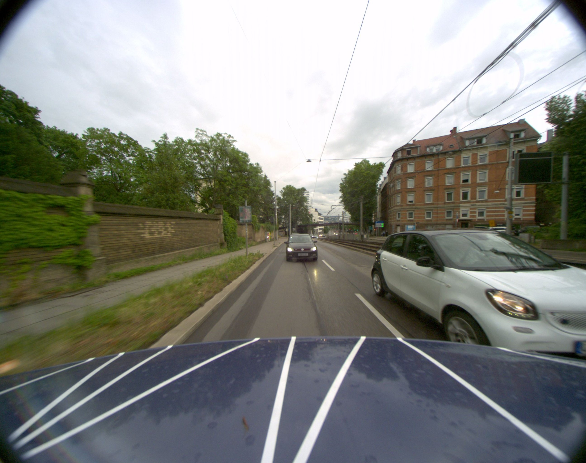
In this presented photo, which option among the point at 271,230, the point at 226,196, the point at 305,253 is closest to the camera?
the point at 305,253

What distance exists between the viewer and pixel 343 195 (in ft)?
212

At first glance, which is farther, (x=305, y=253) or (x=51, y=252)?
(x=305, y=253)

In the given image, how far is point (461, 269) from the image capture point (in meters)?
3.40

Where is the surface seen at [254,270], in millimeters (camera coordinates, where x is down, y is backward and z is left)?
(1543, -8538, 1645)

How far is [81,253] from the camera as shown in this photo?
5.34 metres

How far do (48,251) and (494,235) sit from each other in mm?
48692

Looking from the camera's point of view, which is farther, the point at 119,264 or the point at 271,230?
the point at 271,230

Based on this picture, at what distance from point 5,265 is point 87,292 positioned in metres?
1.49

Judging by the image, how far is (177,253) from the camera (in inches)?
374

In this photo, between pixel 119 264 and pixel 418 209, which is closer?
pixel 119 264

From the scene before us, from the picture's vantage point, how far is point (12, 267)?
423cm

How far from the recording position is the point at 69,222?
17.0 ft

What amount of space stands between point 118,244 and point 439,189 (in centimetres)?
5026

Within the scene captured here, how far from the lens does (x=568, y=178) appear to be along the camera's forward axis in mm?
15992

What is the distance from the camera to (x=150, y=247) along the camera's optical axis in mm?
7913

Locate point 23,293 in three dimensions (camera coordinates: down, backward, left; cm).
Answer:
(123, -426, 560)

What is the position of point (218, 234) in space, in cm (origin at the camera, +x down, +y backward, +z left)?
(6, -1387, 512)

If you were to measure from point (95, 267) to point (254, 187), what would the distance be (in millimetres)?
22727

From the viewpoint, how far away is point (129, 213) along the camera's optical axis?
7100 millimetres

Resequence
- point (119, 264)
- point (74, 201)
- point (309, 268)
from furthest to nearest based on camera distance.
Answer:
point (309, 268)
point (119, 264)
point (74, 201)

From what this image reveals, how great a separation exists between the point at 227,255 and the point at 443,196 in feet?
148

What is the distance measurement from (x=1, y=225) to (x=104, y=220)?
6.96 ft
